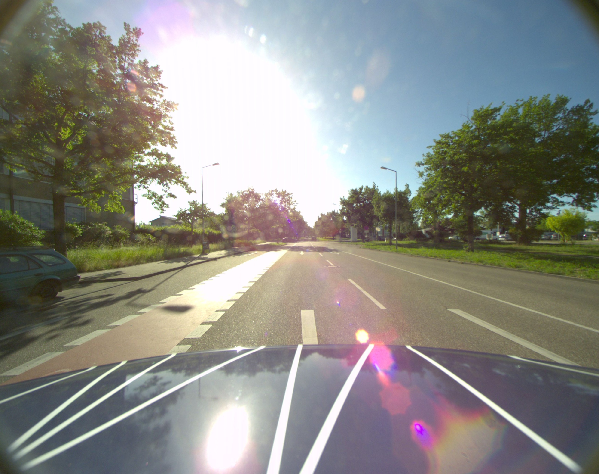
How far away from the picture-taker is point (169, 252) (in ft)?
53.4

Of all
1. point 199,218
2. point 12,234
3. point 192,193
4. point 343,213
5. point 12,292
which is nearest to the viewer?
point 12,292

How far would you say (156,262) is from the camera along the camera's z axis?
13874 millimetres

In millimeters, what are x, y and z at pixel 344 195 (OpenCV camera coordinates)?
(8523, -8462, 41202)

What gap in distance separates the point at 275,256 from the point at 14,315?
1396cm

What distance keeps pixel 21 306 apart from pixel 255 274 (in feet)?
22.0

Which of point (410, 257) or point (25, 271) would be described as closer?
point (25, 271)

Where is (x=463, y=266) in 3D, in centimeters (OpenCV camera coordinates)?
(950, 155, 1228)

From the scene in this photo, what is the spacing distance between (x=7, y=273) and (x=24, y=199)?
16.4 metres

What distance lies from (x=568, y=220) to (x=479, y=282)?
1175 inches

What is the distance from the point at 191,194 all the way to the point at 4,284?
11.7 metres

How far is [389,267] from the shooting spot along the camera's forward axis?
37.1ft

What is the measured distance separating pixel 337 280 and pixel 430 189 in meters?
12.8

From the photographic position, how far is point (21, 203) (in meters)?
15.2

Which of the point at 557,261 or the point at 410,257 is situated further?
the point at 410,257

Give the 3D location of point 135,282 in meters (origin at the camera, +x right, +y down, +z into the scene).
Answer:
(-6.58, 1.74, 8.38)

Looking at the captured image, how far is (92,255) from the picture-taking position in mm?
11480

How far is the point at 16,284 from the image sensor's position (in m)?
4.99

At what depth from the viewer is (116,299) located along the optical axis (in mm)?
6290

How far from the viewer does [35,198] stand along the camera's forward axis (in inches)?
630

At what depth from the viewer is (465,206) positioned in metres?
13.3

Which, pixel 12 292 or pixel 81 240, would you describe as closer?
pixel 12 292

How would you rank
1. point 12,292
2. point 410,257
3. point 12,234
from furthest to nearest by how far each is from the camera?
point 410,257 → point 12,234 → point 12,292
